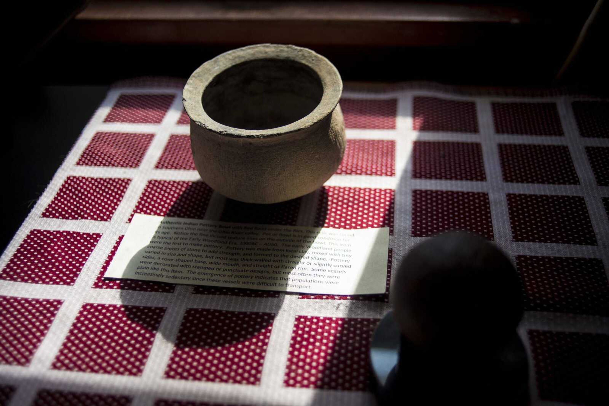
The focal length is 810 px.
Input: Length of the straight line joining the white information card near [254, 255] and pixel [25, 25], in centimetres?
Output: 18.6 centimetres.
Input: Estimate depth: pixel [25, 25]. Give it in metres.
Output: 0.456 metres.
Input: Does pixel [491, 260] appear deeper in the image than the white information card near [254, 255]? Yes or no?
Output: No.
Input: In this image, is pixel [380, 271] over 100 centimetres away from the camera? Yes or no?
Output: No.
